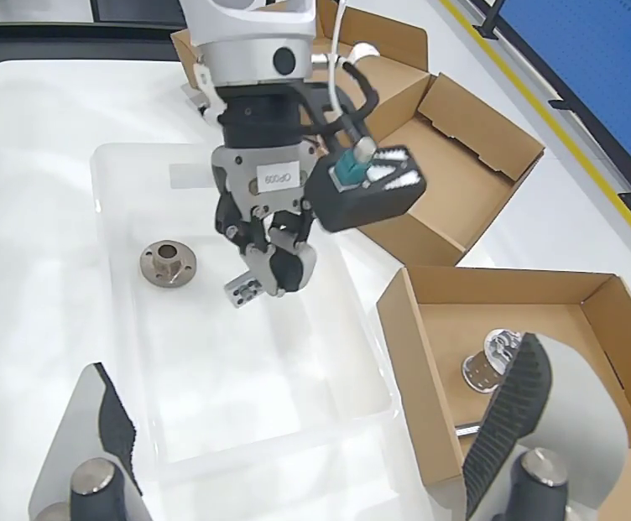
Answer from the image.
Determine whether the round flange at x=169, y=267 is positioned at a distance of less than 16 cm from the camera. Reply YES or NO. NO.
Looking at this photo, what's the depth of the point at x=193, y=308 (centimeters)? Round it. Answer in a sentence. As far as I can tell, the point at x=193, y=308 is 39 cm from the camera.
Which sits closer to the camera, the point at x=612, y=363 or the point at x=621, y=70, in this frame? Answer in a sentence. Of the point at x=612, y=363 and the point at x=621, y=70, the one in front from the camera's view is the point at x=612, y=363.
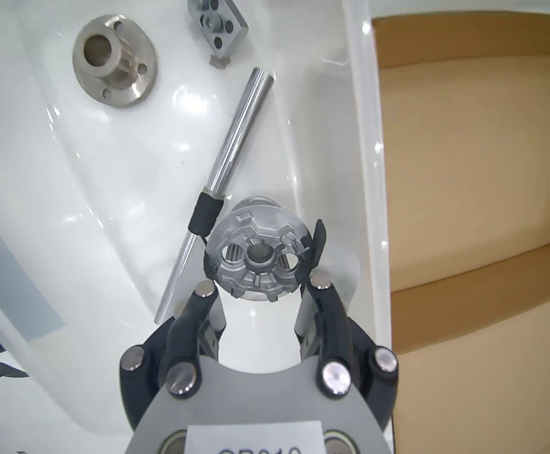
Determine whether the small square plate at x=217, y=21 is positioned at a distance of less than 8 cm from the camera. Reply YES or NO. NO.
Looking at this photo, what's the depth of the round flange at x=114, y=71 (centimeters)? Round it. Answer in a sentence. As far as I can tell, the round flange at x=114, y=71 is 12 cm from the camera.
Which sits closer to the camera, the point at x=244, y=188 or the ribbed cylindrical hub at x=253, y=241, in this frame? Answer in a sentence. Of the point at x=244, y=188 and the ribbed cylindrical hub at x=253, y=241, the one in front from the camera's view is the ribbed cylindrical hub at x=253, y=241.
